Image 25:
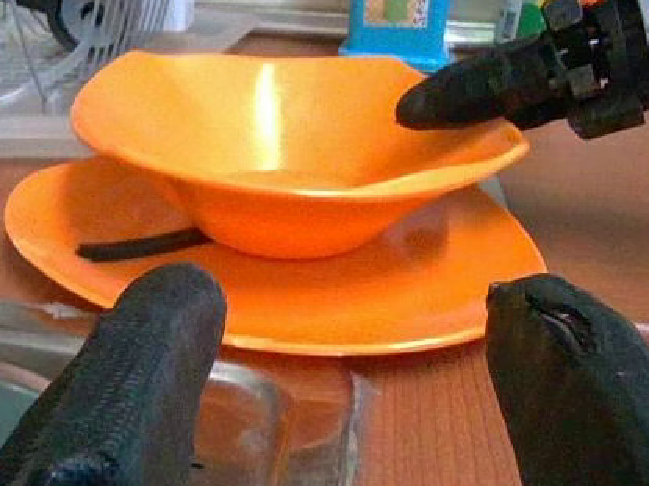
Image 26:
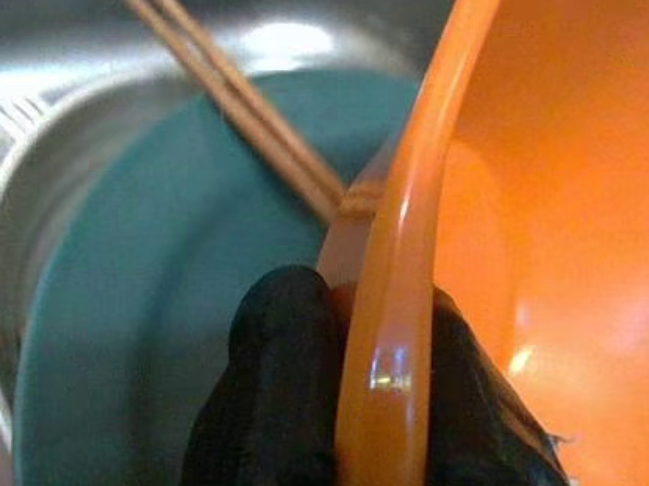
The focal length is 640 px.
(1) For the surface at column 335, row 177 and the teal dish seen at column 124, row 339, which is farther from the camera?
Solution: the surface at column 335, row 177
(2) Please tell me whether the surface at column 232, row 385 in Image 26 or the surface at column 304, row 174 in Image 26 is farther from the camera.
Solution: the surface at column 304, row 174 in Image 26
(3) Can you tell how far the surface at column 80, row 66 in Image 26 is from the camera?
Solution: 27.6 centimeters
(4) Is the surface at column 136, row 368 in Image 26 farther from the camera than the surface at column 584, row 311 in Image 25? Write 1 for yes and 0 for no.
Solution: 1
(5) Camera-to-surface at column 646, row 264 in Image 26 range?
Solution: 18.7 centimeters
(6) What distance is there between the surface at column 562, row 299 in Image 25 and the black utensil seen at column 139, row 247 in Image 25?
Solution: 21.0 centimeters
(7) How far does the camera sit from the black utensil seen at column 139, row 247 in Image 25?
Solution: 26.6 centimeters
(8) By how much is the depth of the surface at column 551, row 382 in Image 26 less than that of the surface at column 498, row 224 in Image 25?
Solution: 12.8 centimeters
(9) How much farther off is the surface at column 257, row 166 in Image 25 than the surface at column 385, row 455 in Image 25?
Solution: 15.0 centimeters
